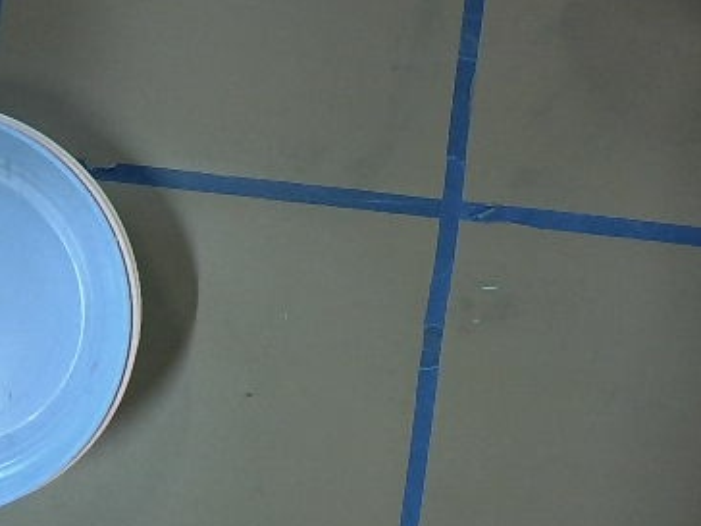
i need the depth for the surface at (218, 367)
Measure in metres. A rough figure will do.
0.48 metres

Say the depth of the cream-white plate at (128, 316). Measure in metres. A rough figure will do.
0.45 metres

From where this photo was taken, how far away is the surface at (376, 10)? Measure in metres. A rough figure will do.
0.46 metres

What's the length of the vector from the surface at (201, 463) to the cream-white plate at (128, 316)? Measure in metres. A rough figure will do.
0.10 metres

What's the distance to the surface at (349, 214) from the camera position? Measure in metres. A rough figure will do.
0.47 metres

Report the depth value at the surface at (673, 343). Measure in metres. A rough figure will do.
0.47 metres

